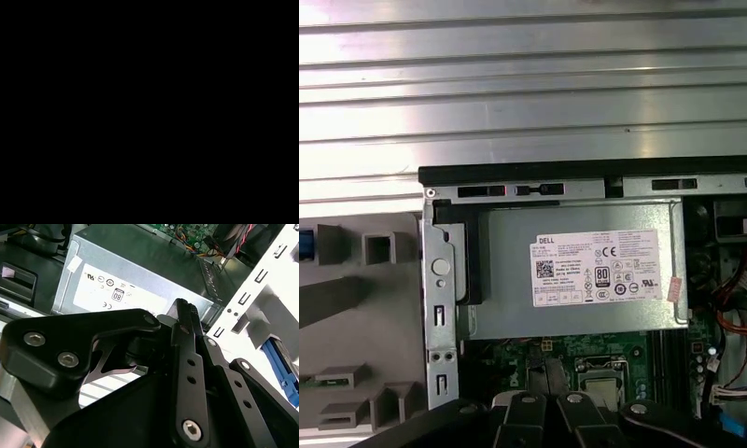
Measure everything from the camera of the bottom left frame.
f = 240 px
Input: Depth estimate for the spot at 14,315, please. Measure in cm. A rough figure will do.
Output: 23 centimeters
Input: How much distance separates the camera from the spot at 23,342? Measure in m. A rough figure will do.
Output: 0.07 meters
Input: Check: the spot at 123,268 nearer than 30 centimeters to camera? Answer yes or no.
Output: yes
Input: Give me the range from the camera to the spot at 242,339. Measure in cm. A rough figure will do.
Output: 41 centimeters
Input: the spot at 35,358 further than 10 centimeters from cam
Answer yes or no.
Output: no
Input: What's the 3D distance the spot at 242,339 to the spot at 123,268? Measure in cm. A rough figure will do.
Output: 29 centimeters
